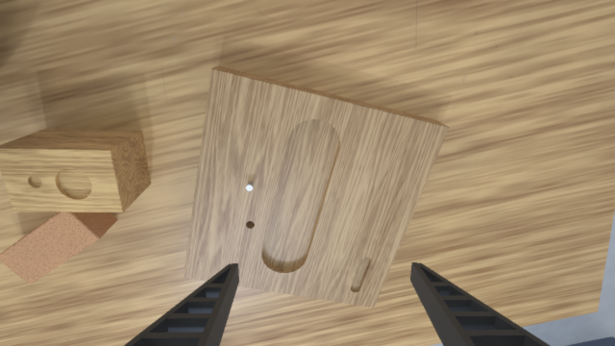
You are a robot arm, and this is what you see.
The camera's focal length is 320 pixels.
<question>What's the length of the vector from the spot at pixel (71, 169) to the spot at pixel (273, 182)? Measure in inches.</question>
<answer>6 inches.</answer>
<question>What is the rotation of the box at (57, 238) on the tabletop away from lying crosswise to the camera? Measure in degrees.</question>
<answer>33°.</answer>
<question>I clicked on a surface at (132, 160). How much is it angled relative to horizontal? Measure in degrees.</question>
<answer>90°.</answer>
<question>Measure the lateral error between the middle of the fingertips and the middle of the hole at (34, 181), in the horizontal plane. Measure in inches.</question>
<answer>8 inches.</answer>
